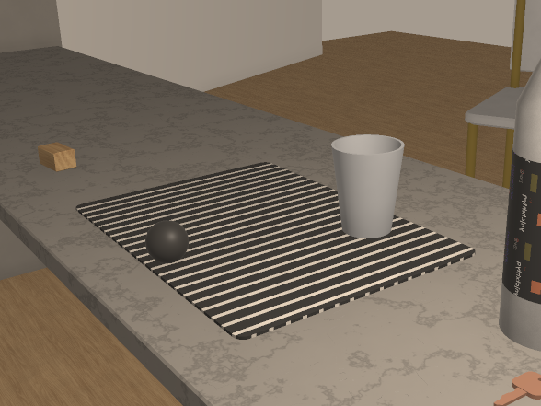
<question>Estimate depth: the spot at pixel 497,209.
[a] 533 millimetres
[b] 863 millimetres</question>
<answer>b</answer>
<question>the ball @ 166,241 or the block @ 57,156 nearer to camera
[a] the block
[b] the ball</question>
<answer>b</answer>
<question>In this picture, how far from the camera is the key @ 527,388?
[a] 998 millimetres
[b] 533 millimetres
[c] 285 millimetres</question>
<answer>b</answer>
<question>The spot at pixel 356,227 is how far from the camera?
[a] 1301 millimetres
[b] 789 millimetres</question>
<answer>b</answer>
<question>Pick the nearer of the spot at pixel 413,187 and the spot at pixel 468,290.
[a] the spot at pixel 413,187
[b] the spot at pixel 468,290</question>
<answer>b</answer>
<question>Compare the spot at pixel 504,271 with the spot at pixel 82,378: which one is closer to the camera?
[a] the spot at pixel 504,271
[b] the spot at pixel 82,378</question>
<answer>a</answer>
